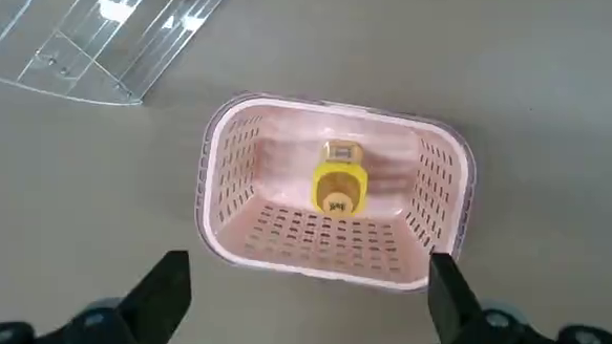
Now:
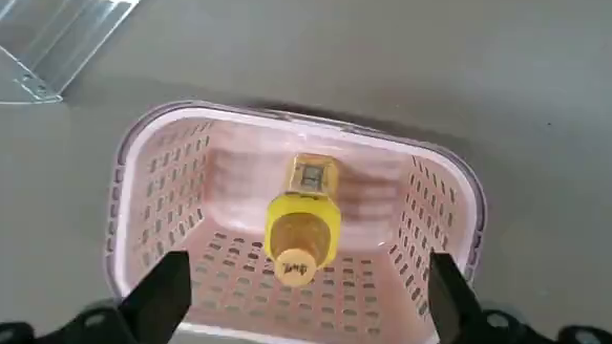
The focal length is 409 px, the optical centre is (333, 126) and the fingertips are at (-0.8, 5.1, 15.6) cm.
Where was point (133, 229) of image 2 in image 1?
[215, 190]
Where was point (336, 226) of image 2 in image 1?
[364, 181]
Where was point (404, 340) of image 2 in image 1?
[418, 272]
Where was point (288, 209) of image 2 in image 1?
[329, 169]
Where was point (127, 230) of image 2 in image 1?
[211, 190]
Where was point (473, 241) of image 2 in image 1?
[466, 192]
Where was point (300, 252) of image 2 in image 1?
[340, 194]
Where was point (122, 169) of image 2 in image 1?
[208, 143]
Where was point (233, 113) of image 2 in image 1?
[285, 101]
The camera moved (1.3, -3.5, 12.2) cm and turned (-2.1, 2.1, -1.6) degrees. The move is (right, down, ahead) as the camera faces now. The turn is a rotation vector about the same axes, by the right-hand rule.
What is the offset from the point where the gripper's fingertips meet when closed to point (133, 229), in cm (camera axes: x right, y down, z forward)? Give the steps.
Match in image 1: (215, 190)
Lens distortion: small
Without the rotation = (215, 190) rotated by (2.1, -2.1, 1.6) degrees = (198, 172)
Shift in x = 198 - 133 = 65 px
Pixels from centre = 198 - 333 = -135 px
Depth = (focal length * move right - pixels from centre * move ahead) / shift = (409 * 1.3 - (-135) * 12.2) / 65 = (531.7 - (-1647)) / 65 = 2178.7 / 65 = 33.5 cm
Right of the camera = (x - centre x) * depth / focal length = (133 - 333) * 33.5 / 409 = -16.4 cm
Down from the camera = (y - centre y) * depth / focal length = (229 - 126) * 33.5 / 409 = 8.4 cm
Offset = (right, down, depth) - fingertips = (-16.4, 8.4, 33.5) - (-0.8, 5.1, 15.6) = (-15.6, 3.3, 17.9) cm
Between the fingers? no
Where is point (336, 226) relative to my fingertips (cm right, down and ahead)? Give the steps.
Match in image 1: (364, 181)
Lens distortion: small
Without the rotation = (364, 181) rotated by (2.1, -2.1, 1.6) degrees = (348, 166)
Shift in y = 166 - 226 = -60 px
Pixels from centre = 166 - 126 = 40 px
Depth = (focal length * move down - pixels from centre * move ahead) / shift = (409 * (-3.5) - 40 * 12.2) / (-60) = (-1431.5 - 488) / (-60) = -1919.5 / (-60) = 32.0 cm
Right of the camera = (x - centre x) * depth / focal length = (336 - 333) * 32.0 / 409 = 0.2 cm
Down from the camera = (y - centre y) * depth / focal length = (226 - 126) * 32.0 / 409 = 7.8 cm
Offset = (right, down, depth) - fingertips = (0.2, 7.8, 32.0) - (-0.8, 5.1, 15.6) = (1.0, 2.7, 16.4) cm
Between the fingers? no
